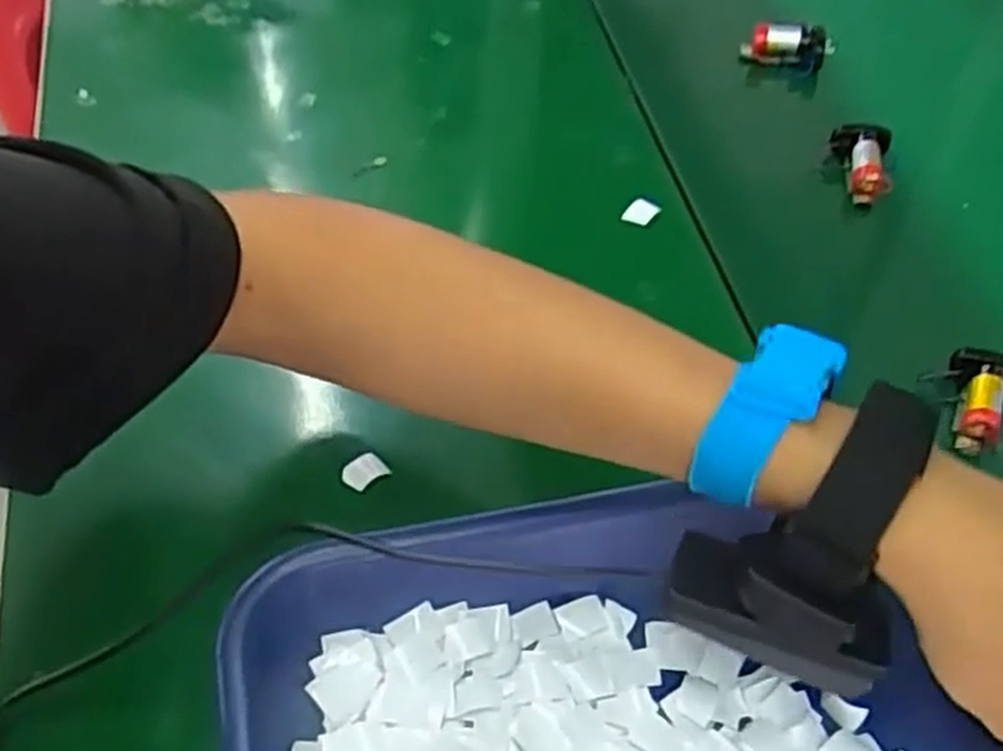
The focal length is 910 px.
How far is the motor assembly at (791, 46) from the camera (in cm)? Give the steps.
Edge pixels: (747, 40), (831, 53)
True size ~ 5.4 cm
Apparent size = sqrt((831 - 747)**2 + (53 - 40)**2) = 85 px
Depth = focal length * true size / apparent size = 910 * 5.4 / 85 = 57.8 cm
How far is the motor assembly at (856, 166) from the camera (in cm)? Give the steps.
Edge pixels: (859, 123), (859, 209)
True size ~ 4.9 cm
Apparent size = 209 - 123 = 86 px
Depth = focal length * true size / apparent size = 910 * 4.9 / 86 = 51.8 cm
